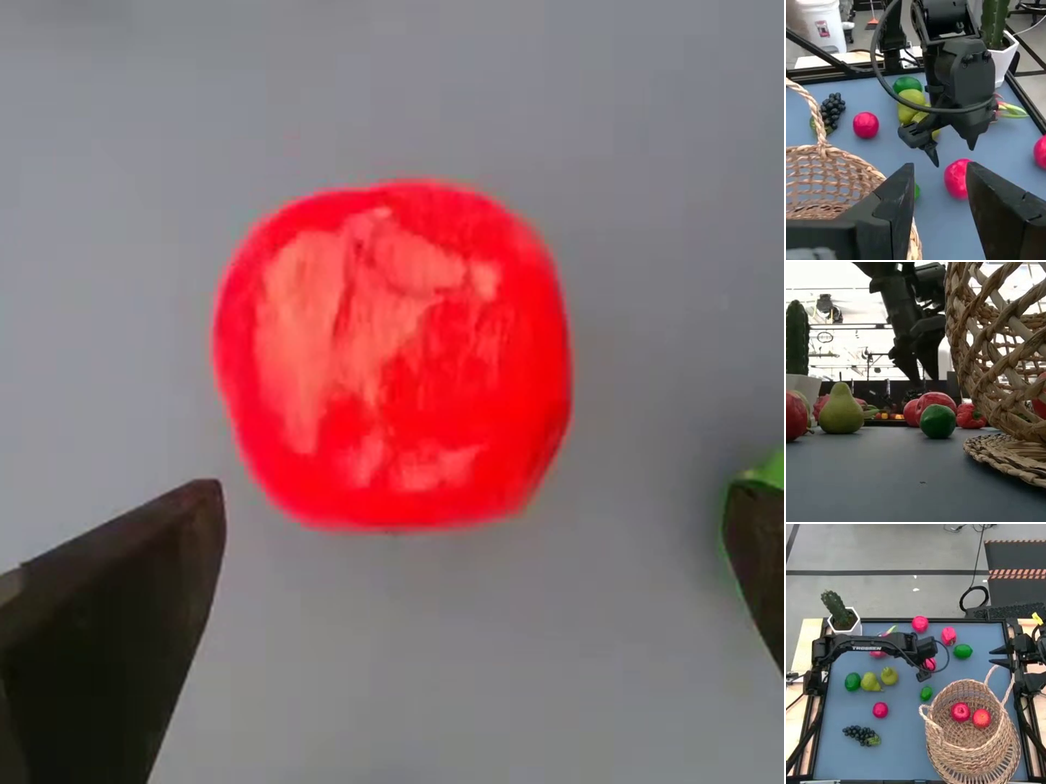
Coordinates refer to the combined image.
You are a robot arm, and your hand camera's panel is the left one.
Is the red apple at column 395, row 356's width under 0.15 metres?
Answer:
Yes.
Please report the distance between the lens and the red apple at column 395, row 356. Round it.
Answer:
0.12 metres.
